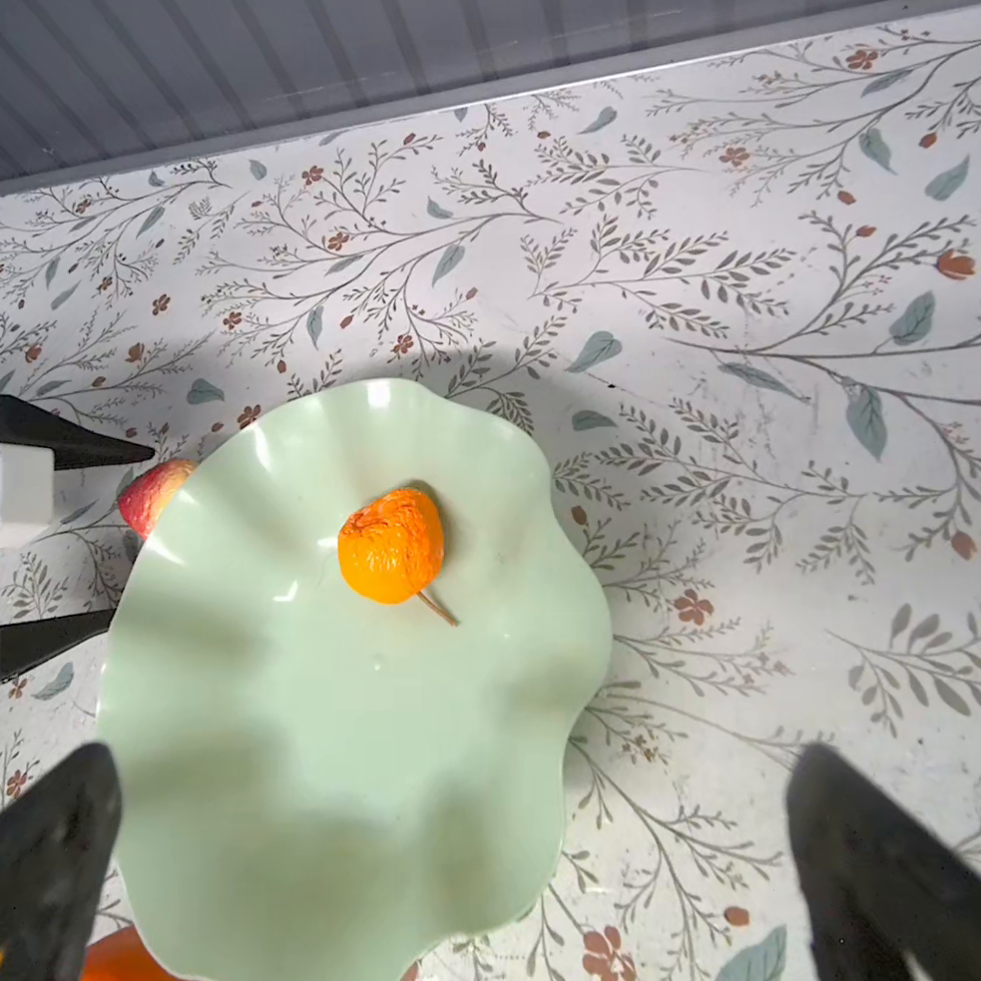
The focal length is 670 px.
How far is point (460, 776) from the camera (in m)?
0.285
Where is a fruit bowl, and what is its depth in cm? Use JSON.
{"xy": [333, 736], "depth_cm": 31.4}
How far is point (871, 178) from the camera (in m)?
0.357
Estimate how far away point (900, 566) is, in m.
0.273
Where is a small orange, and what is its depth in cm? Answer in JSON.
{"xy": [393, 533], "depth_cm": 30.2}
